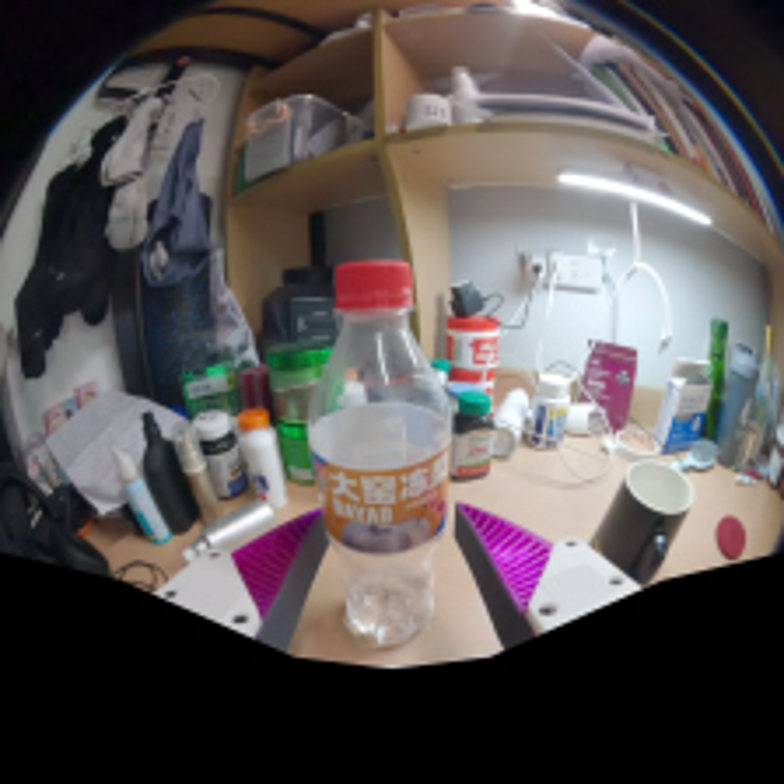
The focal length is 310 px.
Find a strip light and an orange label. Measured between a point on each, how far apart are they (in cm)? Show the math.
Strip light: pixel (582, 180), depth: about 36.2 cm
Orange label: pixel (397, 509), depth: about 11.4 cm
Gap across the image: about 54.2 cm
Depth gap = 36.2 - 11.4 = 24.8 cm
Total distance = sqrt(gap across the image^2 + depth gap^2) = sqrt(54.2^2 + 24.8^2) = 59.6 cm
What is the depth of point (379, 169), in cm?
44.4
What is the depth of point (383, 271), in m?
0.109
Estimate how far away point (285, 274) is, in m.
0.549
